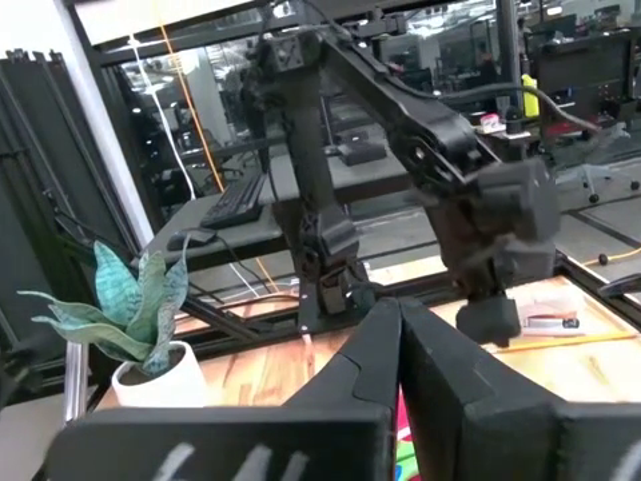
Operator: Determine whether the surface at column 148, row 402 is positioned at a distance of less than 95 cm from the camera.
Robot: Yes.
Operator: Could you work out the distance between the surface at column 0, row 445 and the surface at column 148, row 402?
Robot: The distance is about 248 mm.
